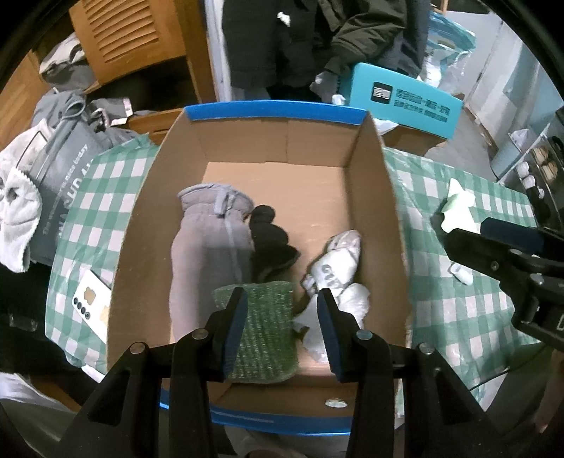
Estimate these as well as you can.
Given 5.4 inches, is the grey glove located at (208, 246) nearer the camera than that? True or false?
Answer:
False.
The surface at (243, 144) and the black glove located at (271, 246): which one is nearer to the camera?
Answer:
The black glove located at (271, 246).
What's the camera depth reading for the surface at (199, 313), in inches?
Answer:
7.8 inches.
Can you measure the surface at (412, 105) to the black glove located at (271, 246), in inches?
Answer:
19.7 inches.
Camera-wise, the surface at (281, 158) or the surface at (126, 229), which is closer?
Answer:
The surface at (126, 229).
